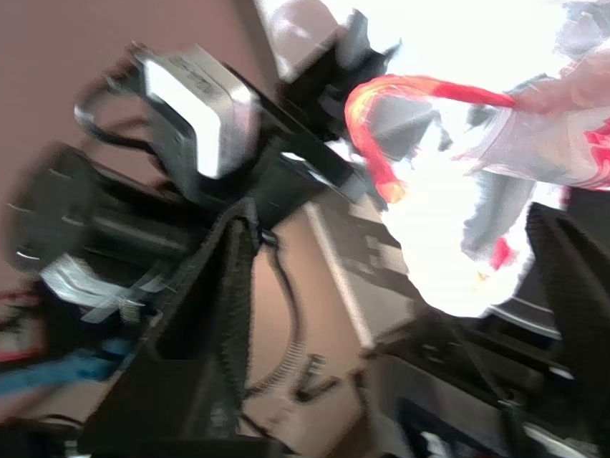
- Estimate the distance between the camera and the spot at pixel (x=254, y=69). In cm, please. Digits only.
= 79.0
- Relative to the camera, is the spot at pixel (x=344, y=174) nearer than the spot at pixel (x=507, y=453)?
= Yes
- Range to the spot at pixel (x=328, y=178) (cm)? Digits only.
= 25.3
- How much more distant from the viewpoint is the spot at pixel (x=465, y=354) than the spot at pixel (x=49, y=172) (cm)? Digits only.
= 29.5
